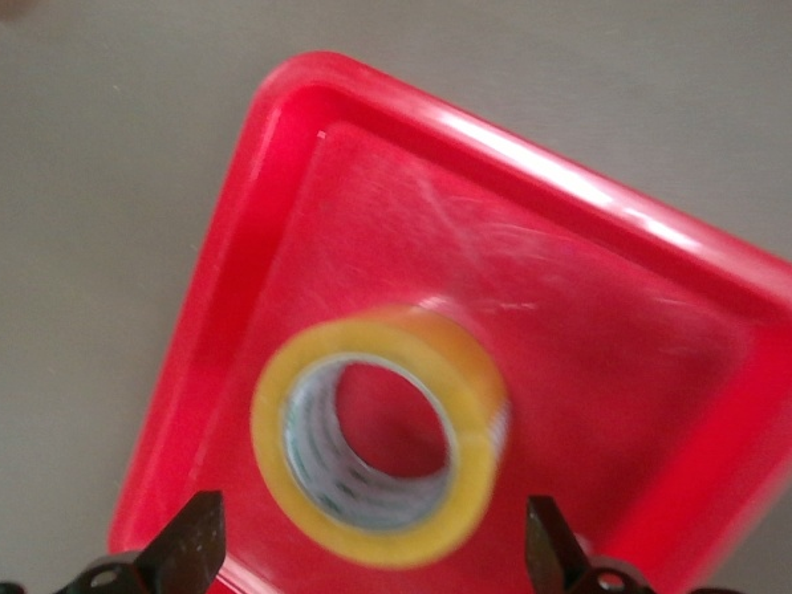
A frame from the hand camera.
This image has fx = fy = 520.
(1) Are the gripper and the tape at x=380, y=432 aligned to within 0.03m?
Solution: yes
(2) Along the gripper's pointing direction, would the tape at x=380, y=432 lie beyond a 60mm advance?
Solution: yes
